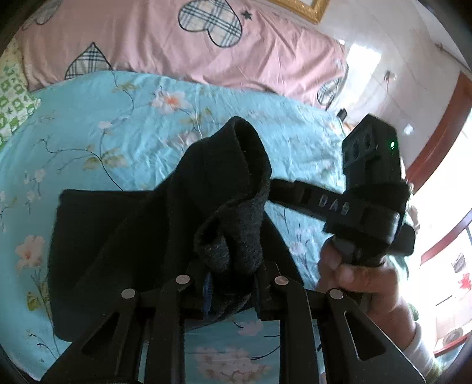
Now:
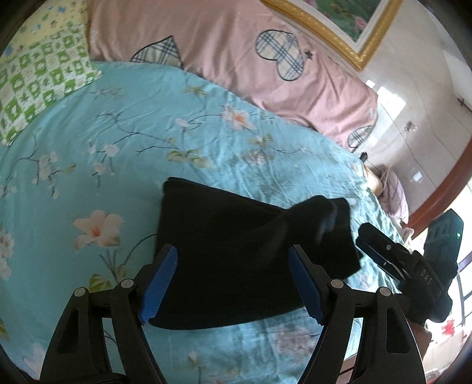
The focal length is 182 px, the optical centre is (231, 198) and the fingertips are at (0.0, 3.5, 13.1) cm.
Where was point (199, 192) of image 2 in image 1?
[77, 200]
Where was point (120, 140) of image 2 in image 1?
[47, 162]
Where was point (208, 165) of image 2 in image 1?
[123, 162]
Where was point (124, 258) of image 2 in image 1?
[45, 275]
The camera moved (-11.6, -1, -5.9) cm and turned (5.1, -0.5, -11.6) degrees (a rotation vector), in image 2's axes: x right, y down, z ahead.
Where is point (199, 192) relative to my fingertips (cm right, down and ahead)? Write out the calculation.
In image 1: (77, 200)
Lens distortion: too large to triangulate
Depth ≈ 19.3 cm
Right of the camera = (x − centre x) × depth / focal length = (199 − 231) × 19.3 / 182 = -3.4 cm
Down from the camera = (y − centre y) × depth / focal length = (192 − 198) × 19.3 / 182 = -0.6 cm
Offset = (right, down, depth) − fingertips = (-3.4, -0.6, 19.3) − (0.0, 3.5, 13.1) = (-3.4, -4.1, 6.2) cm
Is that point where the fingertips would close? no
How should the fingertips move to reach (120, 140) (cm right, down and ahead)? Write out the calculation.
In image 1: (47, 162)
Lens distortion: too large to triangulate
Depth ≈ 25.6 cm
Right of the camera ≈ -18.9 cm
Down from the camera ≈ -9.9 cm
Offset = (right, down, depth) − fingertips = (-18.9, -9.9, 25.6) − (0.0, 3.5, 13.1) = (-18.9, -13.4, 12.5) cm
Is that point where the fingertips would close? no
